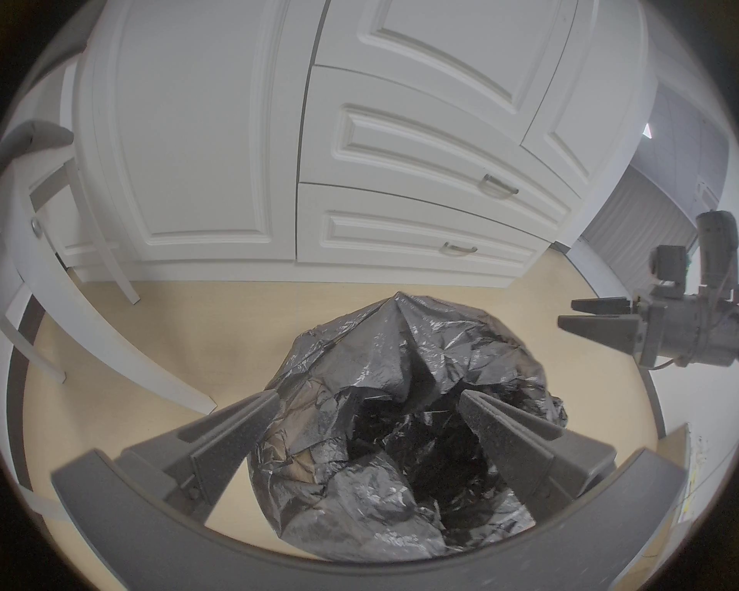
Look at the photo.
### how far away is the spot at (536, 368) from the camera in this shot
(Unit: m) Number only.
0.154

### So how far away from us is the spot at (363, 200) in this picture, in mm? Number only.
349

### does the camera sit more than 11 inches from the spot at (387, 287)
yes

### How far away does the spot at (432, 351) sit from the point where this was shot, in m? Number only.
0.170

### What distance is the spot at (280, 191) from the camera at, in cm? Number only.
30.2

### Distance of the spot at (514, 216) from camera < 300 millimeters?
no

